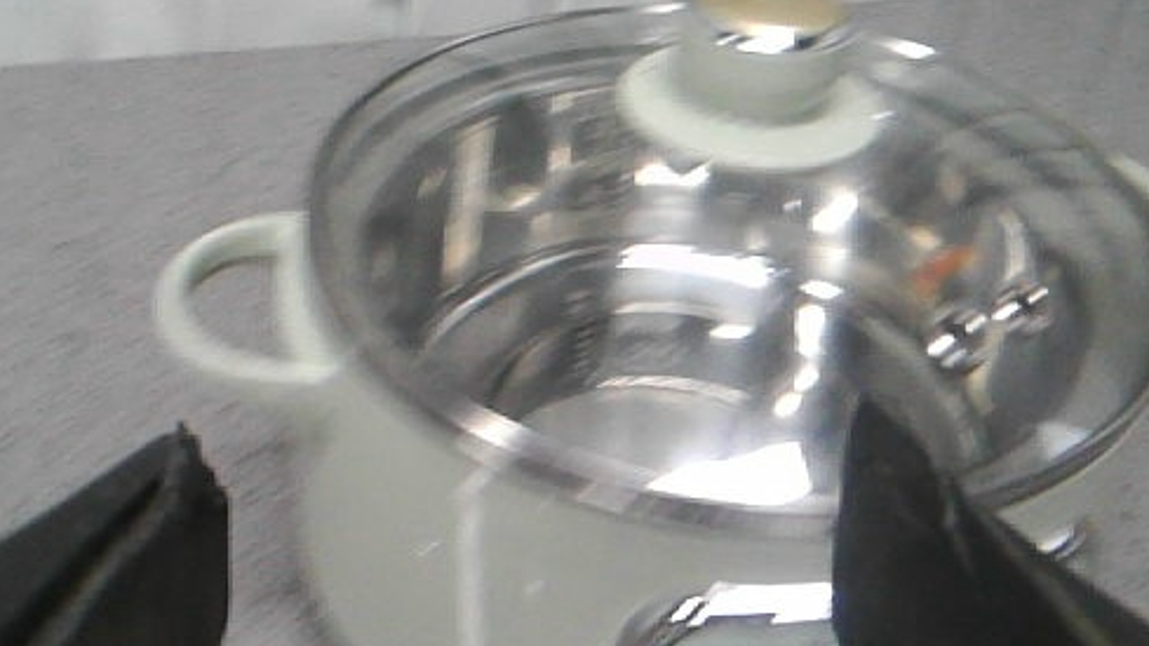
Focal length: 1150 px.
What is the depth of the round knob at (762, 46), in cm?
28.6
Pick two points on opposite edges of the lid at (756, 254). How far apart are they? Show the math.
Actual size ≈ 22.7 cm
Opposite edges: (330, 313), (1145, 201)
Size in pixels = sqrt((1145 - 330)^2 + (313 - 201)^2) = 823 px
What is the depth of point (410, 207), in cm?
35.6
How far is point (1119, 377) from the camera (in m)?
0.273
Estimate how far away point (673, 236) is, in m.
0.434
